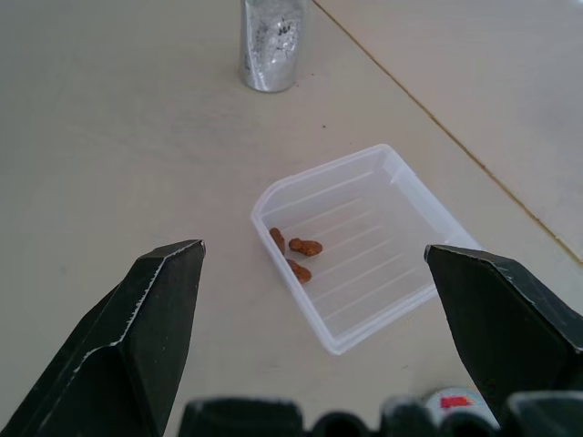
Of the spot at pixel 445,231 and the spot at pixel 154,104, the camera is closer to the spot at pixel 445,231.
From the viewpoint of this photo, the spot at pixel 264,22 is 286 mm away.
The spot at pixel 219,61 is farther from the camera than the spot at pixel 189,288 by 255 mm.
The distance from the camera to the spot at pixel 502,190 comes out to 302 mm.
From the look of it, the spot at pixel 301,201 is 242 mm from the camera.
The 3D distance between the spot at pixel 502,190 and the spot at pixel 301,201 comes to 182 mm.
